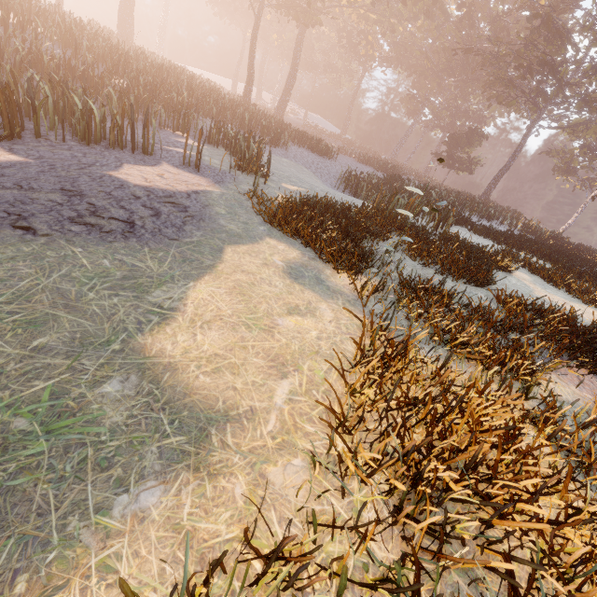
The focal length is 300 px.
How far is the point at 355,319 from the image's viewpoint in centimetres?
448

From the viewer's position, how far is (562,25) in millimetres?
24094

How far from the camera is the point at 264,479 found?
2096 millimetres

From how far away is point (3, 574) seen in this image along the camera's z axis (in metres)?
1.39

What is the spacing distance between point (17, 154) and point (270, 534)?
7.70m

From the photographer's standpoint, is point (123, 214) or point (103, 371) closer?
point (103, 371)

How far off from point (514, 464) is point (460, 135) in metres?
45.4

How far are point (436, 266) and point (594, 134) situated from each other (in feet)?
132

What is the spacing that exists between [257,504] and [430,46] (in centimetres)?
5953

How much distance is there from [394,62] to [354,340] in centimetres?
6307

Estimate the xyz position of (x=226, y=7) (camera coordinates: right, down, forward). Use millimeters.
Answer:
(-10951, -44018, 45219)

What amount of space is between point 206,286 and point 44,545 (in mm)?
2768

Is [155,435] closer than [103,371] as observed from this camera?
Yes

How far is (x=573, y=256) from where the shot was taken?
1742 centimetres

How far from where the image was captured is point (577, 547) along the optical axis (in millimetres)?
2434

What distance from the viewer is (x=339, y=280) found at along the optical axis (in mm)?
5504

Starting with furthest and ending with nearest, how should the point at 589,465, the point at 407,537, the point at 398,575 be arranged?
the point at 589,465, the point at 407,537, the point at 398,575

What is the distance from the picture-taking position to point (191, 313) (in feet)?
11.0

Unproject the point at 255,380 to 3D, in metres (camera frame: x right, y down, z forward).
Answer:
(-0.41, 0.77, 2.83)

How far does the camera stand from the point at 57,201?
4602 mm

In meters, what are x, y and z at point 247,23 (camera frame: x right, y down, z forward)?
(-8.44, -45.58, 49.53)

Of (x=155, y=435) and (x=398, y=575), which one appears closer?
(x=398, y=575)

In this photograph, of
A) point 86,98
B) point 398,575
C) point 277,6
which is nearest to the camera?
point 398,575
